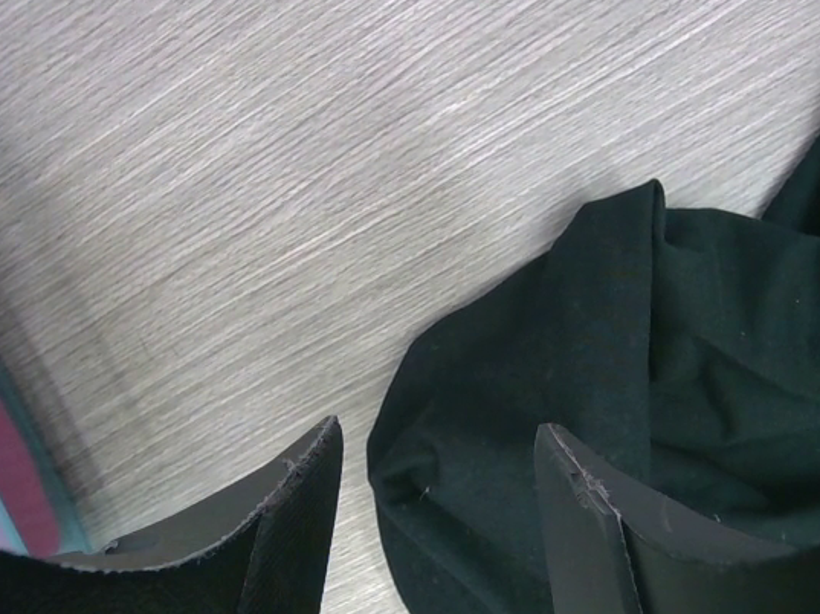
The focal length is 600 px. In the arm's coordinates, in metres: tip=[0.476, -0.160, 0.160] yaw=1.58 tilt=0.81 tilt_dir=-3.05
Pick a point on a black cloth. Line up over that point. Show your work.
Black cloth: pixel (748, 364)
Spot straight below the gripper: (464, 390)
Error right in the image ≈ 0.109 m
Error up in the image ≈ 0.011 m
Image right, in the arm's axes = (cos(yaw), sin(yaw)) = (cos(1.58), sin(1.58)) = (-0.009, 1.000)
Image up, in the arm's axes = (-sin(yaw), cos(yaw)) = (-1.000, -0.009)
Move = error right × image right + error up × image up = 0.109 × (-0.009, 1.000) + 0.011 × (-1.000, -0.009) = (-0.012, 0.109) m
New position = tip + move = (0.476, -0.160) + (-0.012, 0.109) = (0.464, -0.051) m
Distance to move = √((-0.012)² + 0.109²) = 0.110 m
Lined up to begin with (within 0.02 m)? 0.110 ≥ 0.02, so no
